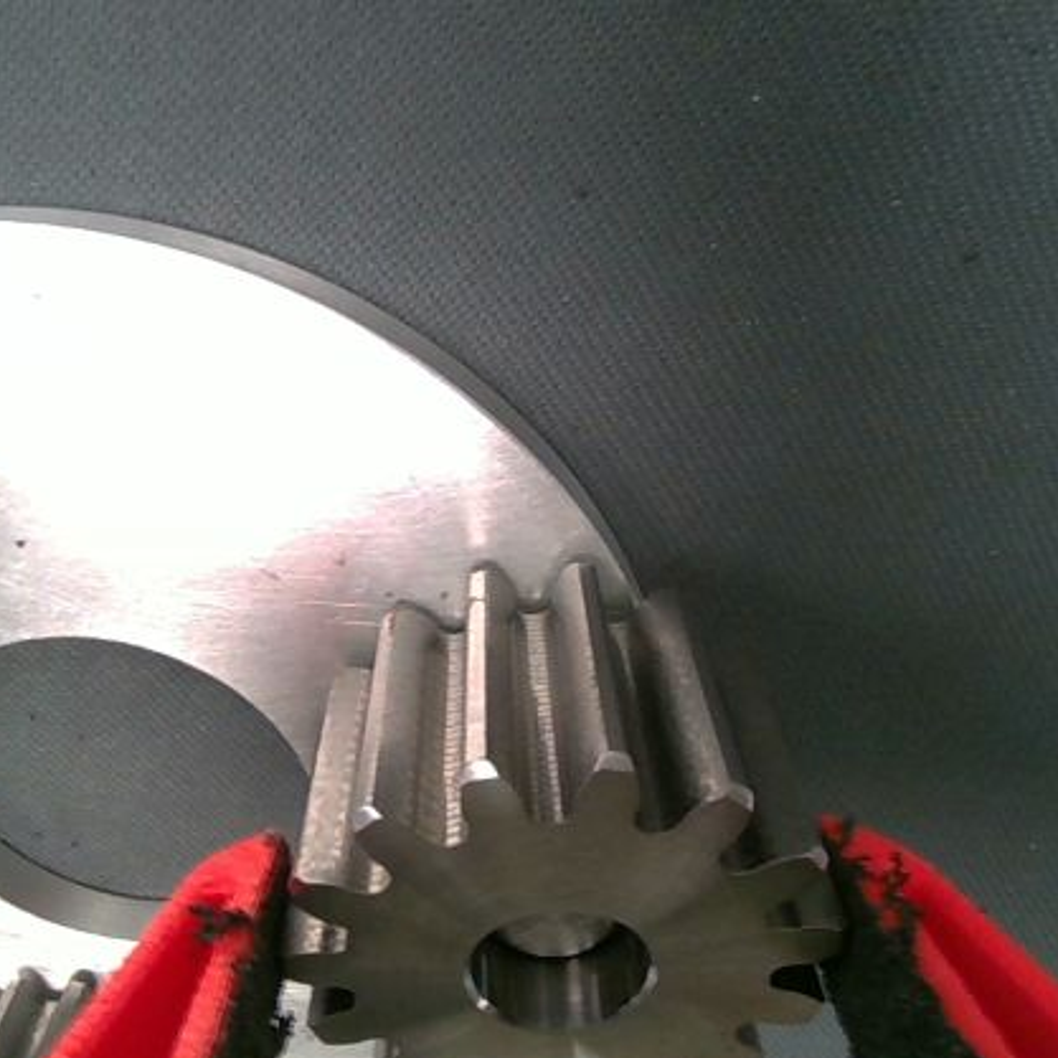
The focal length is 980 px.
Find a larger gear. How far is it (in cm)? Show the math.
Pixel: (503, 962)
Edge pixels: (289, 968), (735, 766)
Span in the image = √((735 − 289)² + (968 − 766)²) = 490 px
Actual span ≈ 4.1 cm
Distance from the camera = focal length × actual span ÷ span in the image = 980 × 4.1 ÷ 490 = 8.2 cm
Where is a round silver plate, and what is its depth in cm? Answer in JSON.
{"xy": [120, 430], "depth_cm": 9.5}
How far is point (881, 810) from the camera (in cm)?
13.0
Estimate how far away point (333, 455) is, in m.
0.097
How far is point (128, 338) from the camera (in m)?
0.091
